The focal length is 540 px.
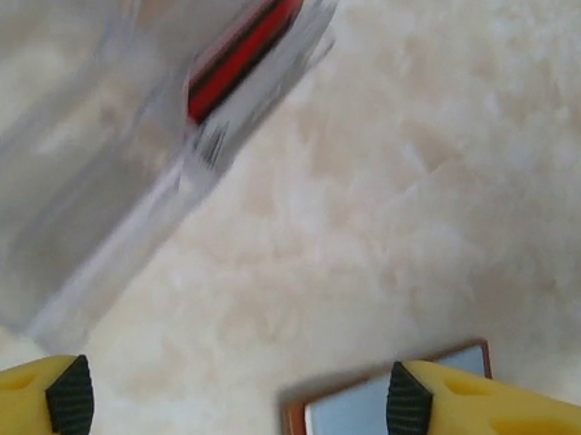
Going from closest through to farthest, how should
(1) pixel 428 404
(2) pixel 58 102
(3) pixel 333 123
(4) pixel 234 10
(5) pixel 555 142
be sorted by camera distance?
(1) pixel 428 404 < (2) pixel 58 102 < (4) pixel 234 10 < (3) pixel 333 123 < (5) pixel 555 142

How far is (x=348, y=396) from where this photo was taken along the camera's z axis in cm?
29.8

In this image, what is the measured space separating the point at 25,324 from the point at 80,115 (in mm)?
95

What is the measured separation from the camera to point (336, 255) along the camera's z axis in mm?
308

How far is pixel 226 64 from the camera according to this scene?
201mm

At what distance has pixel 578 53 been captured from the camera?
17.21 inches

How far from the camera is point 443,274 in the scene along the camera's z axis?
352 mm

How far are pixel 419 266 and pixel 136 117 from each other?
0.641 feet

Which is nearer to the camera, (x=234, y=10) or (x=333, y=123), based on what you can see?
(x=234, y=10)

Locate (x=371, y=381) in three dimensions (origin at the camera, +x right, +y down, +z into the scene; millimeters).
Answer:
(45, 92, 310)

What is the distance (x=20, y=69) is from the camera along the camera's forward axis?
8.63 inches

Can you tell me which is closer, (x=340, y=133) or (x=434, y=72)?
(x=340, y=133)

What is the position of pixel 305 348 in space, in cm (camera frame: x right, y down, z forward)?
(0.7, 7.1, 29.6)

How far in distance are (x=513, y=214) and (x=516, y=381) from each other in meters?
0.114

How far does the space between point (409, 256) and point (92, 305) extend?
192mm

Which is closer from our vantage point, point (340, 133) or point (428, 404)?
point (428, 404)

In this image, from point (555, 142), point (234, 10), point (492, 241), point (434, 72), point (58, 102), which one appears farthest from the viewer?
point (555, 142)

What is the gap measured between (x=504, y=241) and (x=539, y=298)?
0.054 m

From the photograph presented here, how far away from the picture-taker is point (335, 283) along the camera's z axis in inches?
12.08

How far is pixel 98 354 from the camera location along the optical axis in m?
0.237

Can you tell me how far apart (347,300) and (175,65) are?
0.526 feet

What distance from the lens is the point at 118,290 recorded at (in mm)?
242

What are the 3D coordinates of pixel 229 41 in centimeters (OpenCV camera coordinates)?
(-2.2, -6.4, 18.9)
